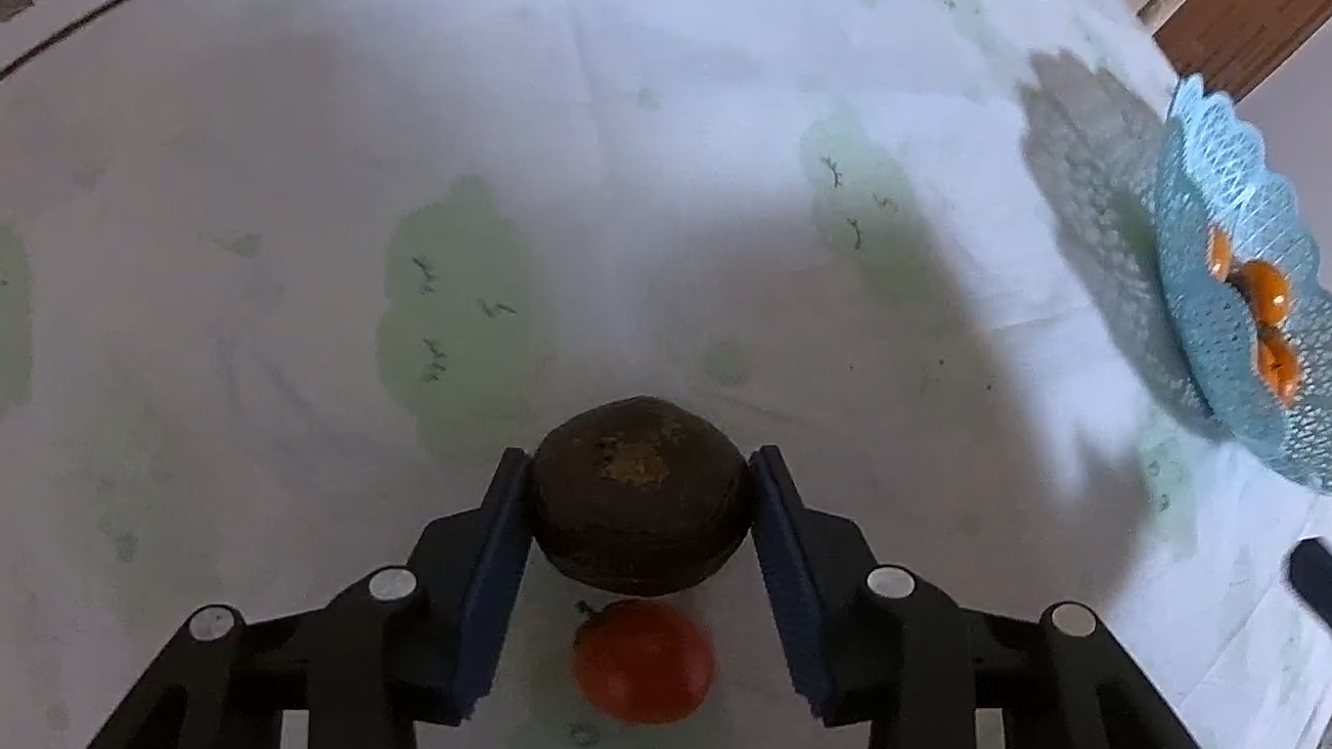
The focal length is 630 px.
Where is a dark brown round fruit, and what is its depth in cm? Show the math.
Location: (638, 488)
Endpoints: (534, 496), (746, 496)
Size in the image = 746 - 534 = 212 px
Real size ≈ 3.8 cm
Distance from the camera = focal length * real size / size in the image = 630 * 3.8 / 212 = 11.3 cm
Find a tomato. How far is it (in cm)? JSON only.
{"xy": [645, 664], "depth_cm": 10.4}
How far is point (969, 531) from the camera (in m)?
0.15
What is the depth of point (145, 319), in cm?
12.2
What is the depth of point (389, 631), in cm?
6.7
